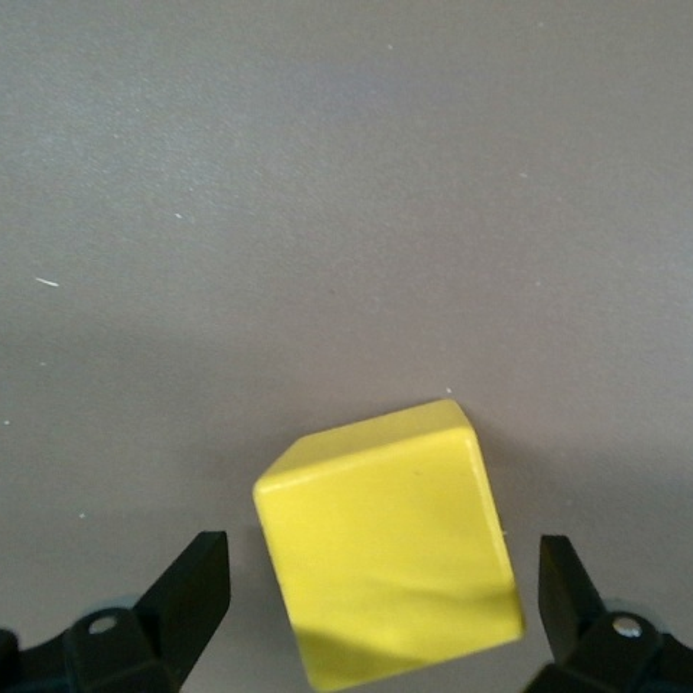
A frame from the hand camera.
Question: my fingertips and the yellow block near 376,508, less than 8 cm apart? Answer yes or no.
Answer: yes

